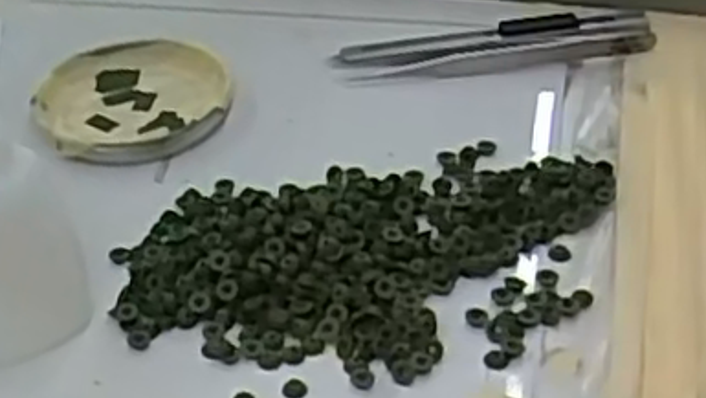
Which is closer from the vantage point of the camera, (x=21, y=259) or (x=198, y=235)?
(x=21, y=259)

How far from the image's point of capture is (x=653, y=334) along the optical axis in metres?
0.35

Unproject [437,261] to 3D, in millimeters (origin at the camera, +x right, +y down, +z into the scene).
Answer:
(27, 20, 378)

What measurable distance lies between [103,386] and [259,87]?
171 mm

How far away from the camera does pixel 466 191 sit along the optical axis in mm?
409

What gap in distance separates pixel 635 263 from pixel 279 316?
0.380 feet

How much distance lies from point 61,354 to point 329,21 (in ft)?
0.76

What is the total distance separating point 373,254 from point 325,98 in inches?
4.53

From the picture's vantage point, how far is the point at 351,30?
0.51m

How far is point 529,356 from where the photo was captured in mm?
352

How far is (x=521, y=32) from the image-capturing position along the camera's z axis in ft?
1.61

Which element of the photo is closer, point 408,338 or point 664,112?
point 408,338

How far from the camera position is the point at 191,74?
0.48m

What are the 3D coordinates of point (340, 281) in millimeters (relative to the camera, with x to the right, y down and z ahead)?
(-4, 26, 363)

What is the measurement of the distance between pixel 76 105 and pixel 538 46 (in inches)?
7.56

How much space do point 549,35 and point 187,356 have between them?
0.723 feet

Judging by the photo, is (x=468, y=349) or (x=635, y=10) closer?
(x=468, y=349)

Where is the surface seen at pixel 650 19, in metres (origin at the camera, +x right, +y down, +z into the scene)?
(0.126, -0.077, 0.511)

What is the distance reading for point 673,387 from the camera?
337 millimetres

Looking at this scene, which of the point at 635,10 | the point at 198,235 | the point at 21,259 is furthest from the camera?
the point at 635,10

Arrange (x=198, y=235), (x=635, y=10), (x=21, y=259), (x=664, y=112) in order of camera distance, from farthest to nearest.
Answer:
(x=635, y=10) > (x=664, y=112) > (x=198, y=235) > (x=21, y=259)

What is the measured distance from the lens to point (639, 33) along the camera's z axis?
483 mm

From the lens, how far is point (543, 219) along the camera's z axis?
15.76 inches
